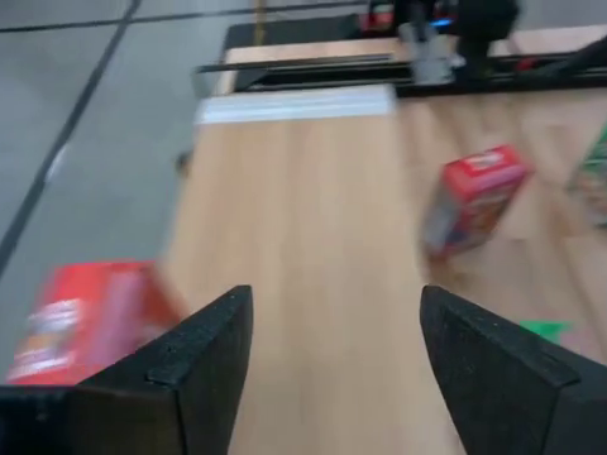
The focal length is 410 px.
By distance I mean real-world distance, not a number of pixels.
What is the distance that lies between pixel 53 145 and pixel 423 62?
1935mm

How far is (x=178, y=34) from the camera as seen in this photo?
8.314ft

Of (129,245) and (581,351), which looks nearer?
(581,351)

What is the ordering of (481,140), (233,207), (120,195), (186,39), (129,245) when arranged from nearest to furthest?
(233,207), (481,140), (129,245), (120,195), (186,39)

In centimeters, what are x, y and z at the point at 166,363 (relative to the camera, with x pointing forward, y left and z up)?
(6.4, 2.2, -2.2)

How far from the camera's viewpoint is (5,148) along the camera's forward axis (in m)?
1.988

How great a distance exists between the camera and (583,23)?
2.312 m

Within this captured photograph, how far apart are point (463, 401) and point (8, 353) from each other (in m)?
1.670

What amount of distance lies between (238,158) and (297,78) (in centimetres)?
34.8

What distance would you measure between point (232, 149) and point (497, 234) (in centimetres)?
32.0

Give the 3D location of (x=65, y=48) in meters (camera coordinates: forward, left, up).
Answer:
(2.523, 1.483, 1.113)

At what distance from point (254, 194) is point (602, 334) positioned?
366 millimetres

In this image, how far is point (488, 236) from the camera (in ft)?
1.506

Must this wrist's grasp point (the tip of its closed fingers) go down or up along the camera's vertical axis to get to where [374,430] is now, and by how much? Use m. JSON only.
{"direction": "down", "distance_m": 0.096}

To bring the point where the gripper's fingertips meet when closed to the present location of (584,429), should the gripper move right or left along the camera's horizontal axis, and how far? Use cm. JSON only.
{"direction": "right", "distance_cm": 2.8}

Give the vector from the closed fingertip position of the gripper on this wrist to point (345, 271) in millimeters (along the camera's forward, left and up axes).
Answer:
(189, -21, -12)

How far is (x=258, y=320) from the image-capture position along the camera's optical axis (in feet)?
0.917

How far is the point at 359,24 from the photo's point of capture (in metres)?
1.671

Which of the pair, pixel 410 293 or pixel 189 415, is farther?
pixel 410 293

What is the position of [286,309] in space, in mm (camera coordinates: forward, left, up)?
(283, 12, -56)

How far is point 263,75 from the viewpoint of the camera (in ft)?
2.226

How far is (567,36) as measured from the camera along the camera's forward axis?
0.714 metres

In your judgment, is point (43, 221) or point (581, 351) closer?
point (581, 351)

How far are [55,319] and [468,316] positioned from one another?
13.8 cm

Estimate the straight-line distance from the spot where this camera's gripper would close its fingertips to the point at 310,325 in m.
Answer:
0.172

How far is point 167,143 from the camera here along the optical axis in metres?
1.935

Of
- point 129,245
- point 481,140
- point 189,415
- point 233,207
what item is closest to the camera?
point 189,415
